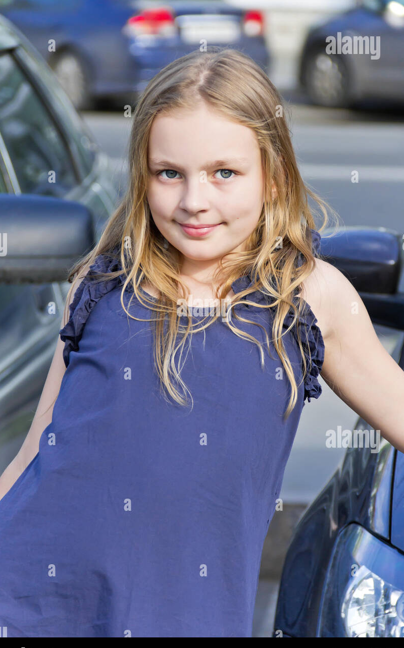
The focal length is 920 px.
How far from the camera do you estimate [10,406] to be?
81.9 inches

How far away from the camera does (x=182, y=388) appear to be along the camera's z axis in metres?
1.39

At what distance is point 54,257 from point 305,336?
2.69ft

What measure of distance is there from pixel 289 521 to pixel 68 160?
147cm

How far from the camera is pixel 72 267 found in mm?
1872

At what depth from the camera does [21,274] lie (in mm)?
2100

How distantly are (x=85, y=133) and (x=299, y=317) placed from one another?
2264mm

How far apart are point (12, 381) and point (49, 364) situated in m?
0.23

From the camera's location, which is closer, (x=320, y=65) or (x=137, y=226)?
(x=137, y=226)

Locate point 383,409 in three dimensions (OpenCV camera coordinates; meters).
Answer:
(0.30, 0.14, 1.51)

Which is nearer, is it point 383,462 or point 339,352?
point 339,352

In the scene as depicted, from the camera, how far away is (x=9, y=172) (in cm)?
269

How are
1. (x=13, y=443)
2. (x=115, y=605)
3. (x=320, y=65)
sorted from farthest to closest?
(x=320, y=65) > (x=13, y=443) > (x=115, y=605)

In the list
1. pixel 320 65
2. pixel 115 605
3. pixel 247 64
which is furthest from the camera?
pixel 320 65

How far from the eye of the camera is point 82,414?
1.41m

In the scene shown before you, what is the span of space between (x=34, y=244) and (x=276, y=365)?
32.6 inches

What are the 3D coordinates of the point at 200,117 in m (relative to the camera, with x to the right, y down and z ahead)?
(0.00, -0.32, 1.43)

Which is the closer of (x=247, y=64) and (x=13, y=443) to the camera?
(x=247, y=64)

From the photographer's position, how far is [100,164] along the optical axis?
3.62 metres

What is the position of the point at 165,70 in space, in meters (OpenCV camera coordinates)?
(-0.06, -0.43, 1.56)

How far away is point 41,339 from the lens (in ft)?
7.74

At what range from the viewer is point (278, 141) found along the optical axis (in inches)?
60.2

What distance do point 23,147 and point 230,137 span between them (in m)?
1.61
